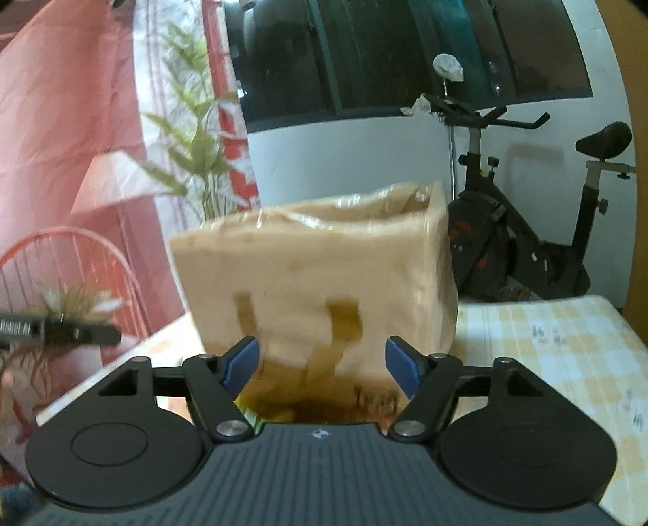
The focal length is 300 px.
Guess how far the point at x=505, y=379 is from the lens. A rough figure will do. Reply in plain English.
Close to 7cm.

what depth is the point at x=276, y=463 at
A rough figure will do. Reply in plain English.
It's roughly 5cm from the lens.

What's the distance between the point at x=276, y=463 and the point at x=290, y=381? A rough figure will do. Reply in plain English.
Close to 26cm.

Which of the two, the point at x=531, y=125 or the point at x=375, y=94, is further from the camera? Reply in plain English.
The point at x=375, y=94 lies farther out.

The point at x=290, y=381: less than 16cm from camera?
no

